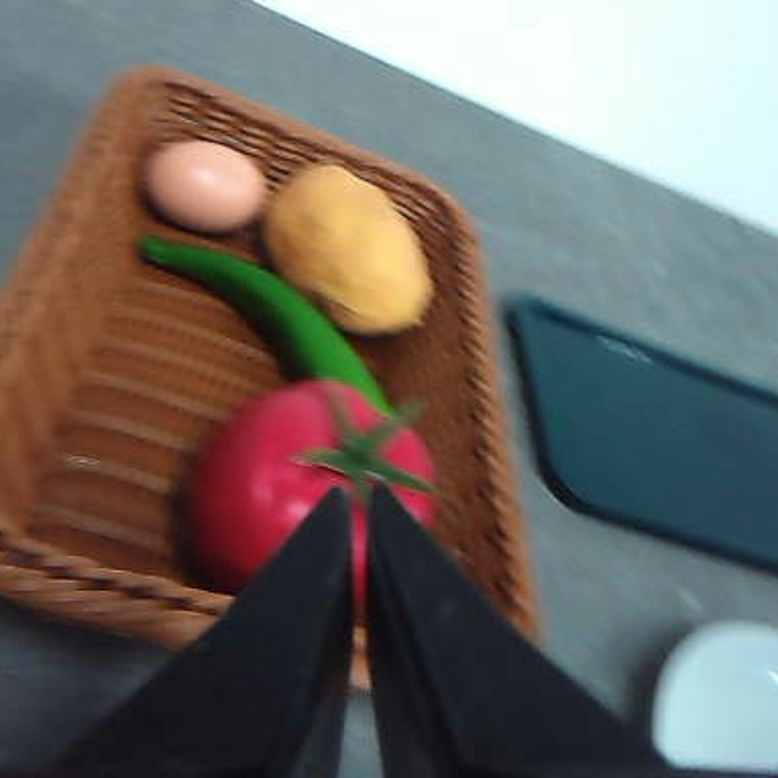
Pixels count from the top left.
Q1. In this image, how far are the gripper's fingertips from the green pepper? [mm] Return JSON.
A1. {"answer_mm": 286}

